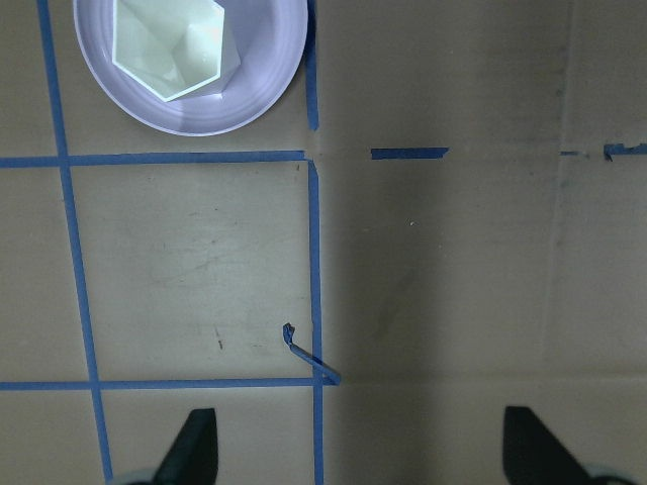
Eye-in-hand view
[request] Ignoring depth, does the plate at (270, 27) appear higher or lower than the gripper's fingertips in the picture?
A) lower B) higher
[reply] B
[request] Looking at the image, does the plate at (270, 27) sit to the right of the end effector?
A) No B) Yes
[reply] A
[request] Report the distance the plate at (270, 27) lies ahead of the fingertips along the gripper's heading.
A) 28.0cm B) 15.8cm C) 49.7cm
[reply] A
